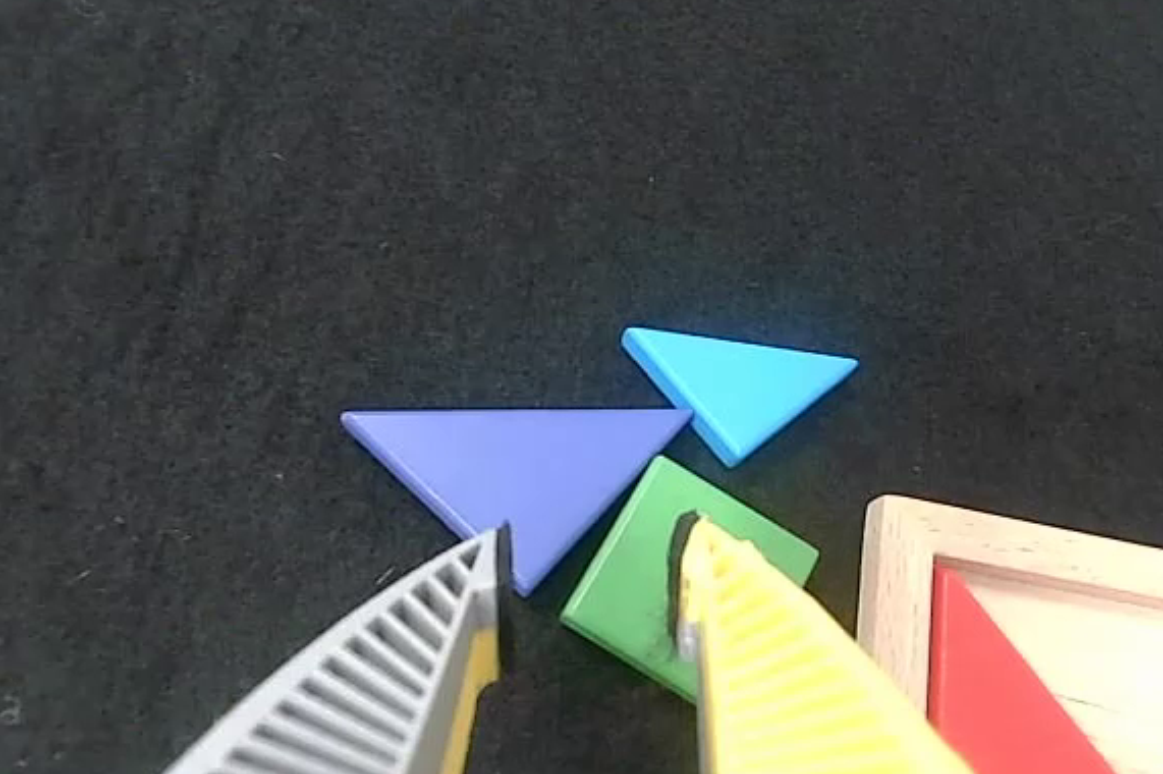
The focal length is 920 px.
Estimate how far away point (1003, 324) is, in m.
0.200
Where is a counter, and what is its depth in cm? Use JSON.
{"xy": [239, 141], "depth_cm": 19.8}
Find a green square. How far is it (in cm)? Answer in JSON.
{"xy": [634, 571], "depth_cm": 16.4}
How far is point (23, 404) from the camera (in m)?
0.174
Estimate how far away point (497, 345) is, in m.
0.188
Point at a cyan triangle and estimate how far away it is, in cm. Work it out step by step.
Location: (746, 388)
Opposite edges: (723, 463), (741, 344)
Apparent size = √((741 - 723)² + (463 - 344)²) = 120 px
True size ≈ 2.5 cm
Depth = focal length × true size / apparent size = 920 × 2.5 / 120 = 19.2 cm
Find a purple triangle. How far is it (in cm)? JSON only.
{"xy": [524, 463], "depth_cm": 17.0}
